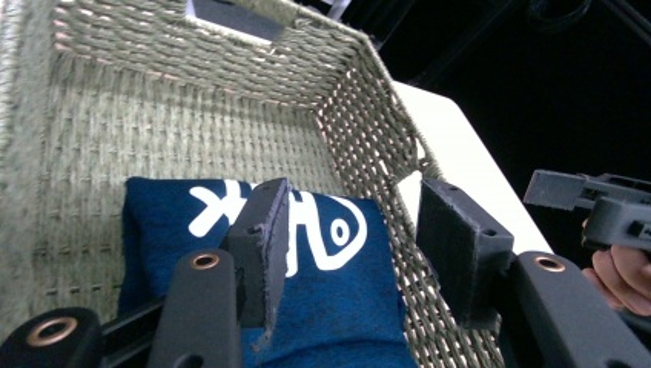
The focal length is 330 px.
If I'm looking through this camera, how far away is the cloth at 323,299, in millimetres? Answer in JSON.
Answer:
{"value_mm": 218}
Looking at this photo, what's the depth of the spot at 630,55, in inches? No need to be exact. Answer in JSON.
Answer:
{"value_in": 46}
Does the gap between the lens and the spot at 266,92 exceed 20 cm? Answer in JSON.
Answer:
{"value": true}
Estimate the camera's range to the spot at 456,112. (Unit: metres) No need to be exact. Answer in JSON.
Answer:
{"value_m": 0.72}
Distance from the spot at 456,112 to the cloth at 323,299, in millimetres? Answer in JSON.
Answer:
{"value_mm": 622}
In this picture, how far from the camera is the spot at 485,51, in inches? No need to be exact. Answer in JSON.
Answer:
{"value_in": 61}
